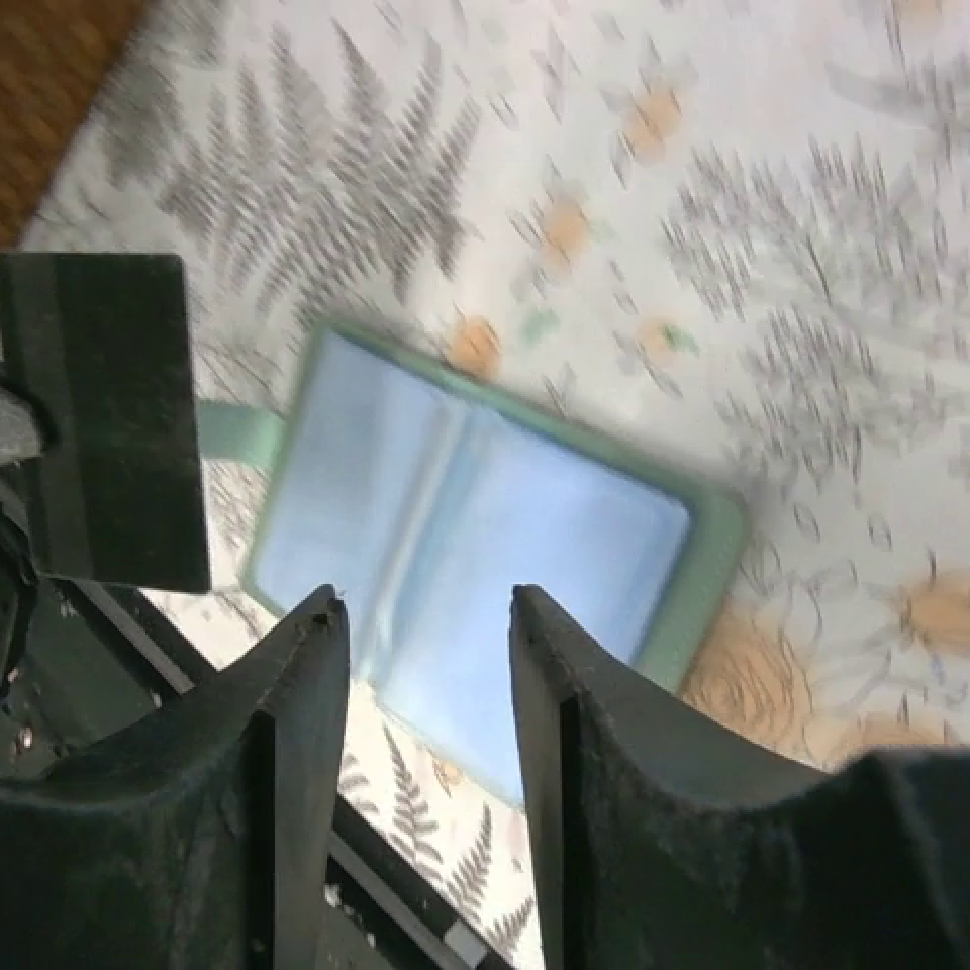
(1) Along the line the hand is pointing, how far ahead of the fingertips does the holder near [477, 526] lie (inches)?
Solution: About 2.7 in along the axis.
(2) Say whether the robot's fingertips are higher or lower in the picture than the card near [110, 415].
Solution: The robot's fingertips are lower in the picture.
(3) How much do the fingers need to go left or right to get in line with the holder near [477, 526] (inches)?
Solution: It's 0.5 in to the right.
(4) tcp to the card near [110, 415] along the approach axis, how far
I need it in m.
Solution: 0.068 m or so.
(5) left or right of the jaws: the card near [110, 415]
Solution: It's left for the card near [110, 415].
